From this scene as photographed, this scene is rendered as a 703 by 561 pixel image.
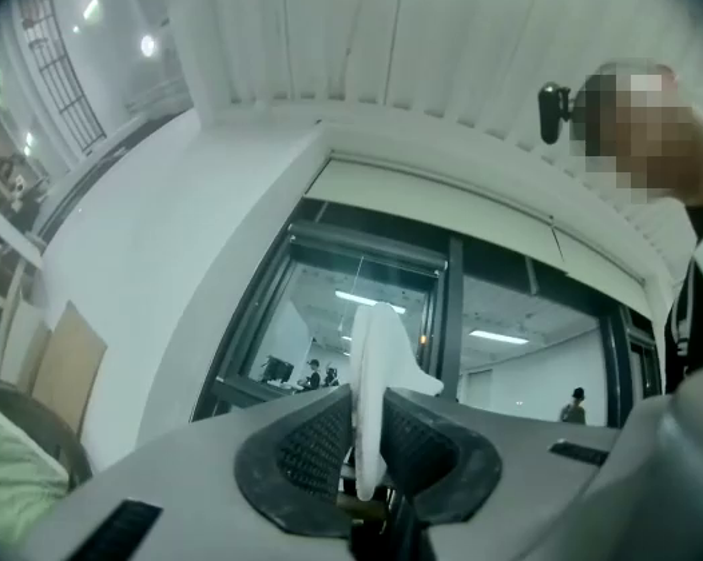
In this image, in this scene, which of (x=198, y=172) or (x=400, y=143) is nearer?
(x=198, y=172)

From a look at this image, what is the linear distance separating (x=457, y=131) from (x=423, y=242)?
2.960 ft

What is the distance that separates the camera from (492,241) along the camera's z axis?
3.264 feet

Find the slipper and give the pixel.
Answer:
[378,366]

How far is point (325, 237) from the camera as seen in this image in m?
1.014

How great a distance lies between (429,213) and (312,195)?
67.7cm

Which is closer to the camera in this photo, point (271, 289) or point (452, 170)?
point (271, 289)

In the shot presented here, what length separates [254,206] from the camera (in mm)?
753

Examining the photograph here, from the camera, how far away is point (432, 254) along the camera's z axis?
0.994m

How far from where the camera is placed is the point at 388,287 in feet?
3.475

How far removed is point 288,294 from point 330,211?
544 millimetres

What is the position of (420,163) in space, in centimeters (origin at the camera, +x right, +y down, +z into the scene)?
(45.7, -79.6, 122.9)

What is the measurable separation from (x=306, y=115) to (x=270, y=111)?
0.308 meters

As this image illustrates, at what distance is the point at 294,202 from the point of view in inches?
42.04

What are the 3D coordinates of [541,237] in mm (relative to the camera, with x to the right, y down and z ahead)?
(1286, -315, 1051)

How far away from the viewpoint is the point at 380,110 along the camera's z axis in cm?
121.2

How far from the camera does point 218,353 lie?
0.692 meters

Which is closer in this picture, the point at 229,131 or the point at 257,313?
the point at 257,313
